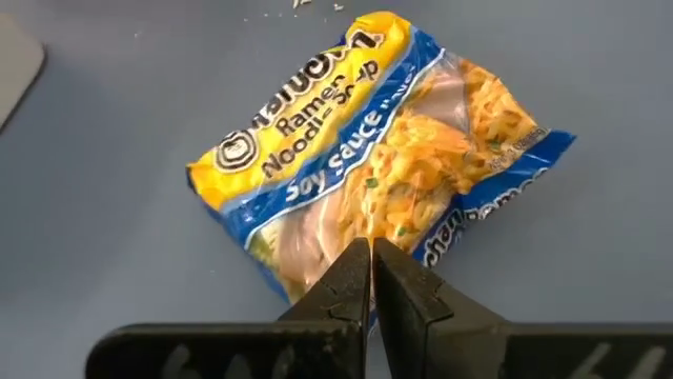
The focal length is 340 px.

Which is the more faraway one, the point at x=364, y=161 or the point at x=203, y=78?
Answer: the point at x=203, y=78
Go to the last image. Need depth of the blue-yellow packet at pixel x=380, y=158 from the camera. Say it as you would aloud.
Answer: five inches
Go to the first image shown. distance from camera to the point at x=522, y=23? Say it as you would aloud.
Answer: seven inches
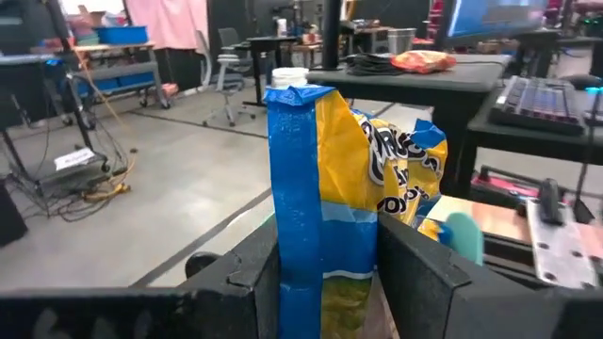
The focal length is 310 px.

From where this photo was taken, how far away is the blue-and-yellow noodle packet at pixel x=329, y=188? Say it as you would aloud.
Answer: three inches
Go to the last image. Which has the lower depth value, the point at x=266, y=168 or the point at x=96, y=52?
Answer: the point at x=266, y=168
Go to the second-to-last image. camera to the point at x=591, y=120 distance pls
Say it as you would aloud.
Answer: six inches
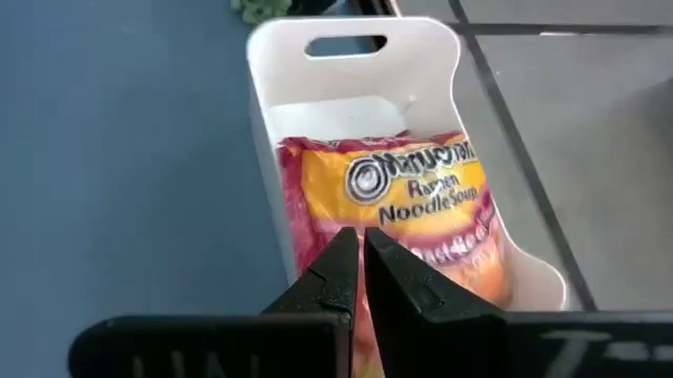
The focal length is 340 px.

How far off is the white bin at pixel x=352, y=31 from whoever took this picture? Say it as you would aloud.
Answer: eight inches
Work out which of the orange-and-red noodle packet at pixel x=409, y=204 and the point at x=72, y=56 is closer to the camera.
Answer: the orange-and-red noodle packet at pixel x=409, y=204
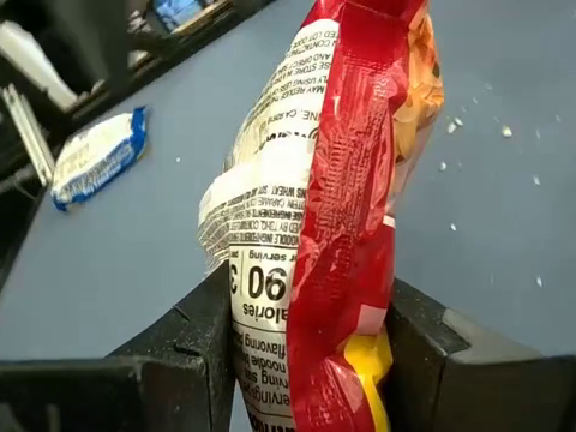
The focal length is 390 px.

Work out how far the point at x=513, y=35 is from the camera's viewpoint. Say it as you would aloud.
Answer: eleven inches
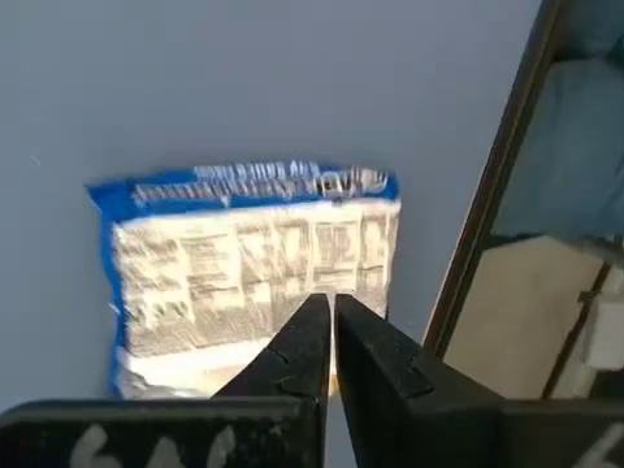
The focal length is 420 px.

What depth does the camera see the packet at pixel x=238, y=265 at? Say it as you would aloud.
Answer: six inches
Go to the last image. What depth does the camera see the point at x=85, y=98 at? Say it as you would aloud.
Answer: six inches
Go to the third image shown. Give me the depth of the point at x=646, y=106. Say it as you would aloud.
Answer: seventy inches
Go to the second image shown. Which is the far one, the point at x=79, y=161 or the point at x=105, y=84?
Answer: the point at x=105, y=84
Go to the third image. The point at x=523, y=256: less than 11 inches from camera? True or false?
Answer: true
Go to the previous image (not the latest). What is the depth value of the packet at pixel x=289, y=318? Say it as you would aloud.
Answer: three inches
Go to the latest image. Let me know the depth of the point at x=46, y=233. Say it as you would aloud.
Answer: six inches
